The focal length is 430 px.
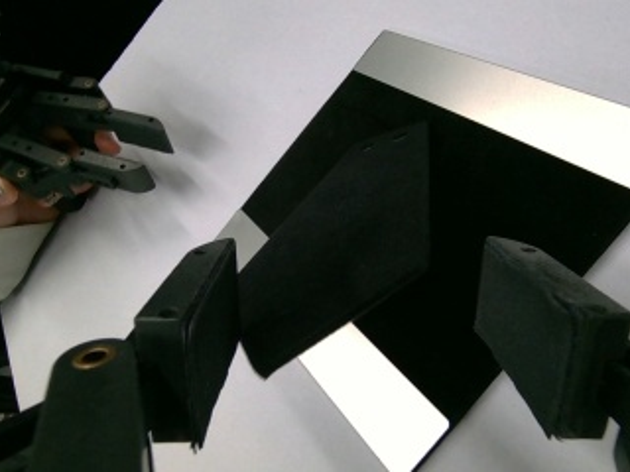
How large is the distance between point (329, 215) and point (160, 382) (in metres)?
0.095

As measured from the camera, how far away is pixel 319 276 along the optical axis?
120 millimetres

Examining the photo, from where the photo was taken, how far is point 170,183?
299 millimetres

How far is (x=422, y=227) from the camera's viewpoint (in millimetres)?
119

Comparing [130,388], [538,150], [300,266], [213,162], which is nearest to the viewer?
[130,388]

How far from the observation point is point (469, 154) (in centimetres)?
18.8

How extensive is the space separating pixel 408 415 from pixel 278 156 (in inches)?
6.24

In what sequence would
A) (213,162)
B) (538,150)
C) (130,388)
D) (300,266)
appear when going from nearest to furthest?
1. (130,388)
2. (300,266)
3. (538,150)
4. (213,162)

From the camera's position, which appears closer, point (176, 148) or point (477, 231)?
point (477, 231)

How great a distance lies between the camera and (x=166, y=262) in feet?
0.889

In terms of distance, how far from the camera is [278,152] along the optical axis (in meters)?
0.255

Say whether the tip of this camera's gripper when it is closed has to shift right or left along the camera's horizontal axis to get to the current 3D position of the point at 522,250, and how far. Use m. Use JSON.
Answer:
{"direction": "right", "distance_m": 0.034}

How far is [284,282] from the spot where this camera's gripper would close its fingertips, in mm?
26

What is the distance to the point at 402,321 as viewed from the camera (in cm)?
17.6

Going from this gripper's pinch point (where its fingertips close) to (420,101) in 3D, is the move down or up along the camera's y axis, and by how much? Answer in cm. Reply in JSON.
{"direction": "up", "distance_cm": 7.4}

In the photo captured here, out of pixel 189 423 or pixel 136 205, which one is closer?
pixel 189 423

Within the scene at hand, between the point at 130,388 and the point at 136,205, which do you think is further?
the point at 136,205

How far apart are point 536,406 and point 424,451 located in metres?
0.089

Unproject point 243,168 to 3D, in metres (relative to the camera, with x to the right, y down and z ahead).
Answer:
(-0.044, -0.042, 0.266)

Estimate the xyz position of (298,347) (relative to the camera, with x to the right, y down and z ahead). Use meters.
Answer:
(-0.004, 0.026, 0.099)

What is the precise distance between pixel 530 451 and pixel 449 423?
1.05 inches

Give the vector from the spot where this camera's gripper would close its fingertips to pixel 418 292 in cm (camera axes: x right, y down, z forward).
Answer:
(3.2, 1.7, 6.5)

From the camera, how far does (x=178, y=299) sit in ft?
0.238

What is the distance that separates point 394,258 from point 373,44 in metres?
0.180

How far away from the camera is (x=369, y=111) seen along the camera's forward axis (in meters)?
0.228

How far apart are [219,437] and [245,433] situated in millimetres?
15

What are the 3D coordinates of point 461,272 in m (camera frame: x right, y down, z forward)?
(0.059, 0.015, 0.171)
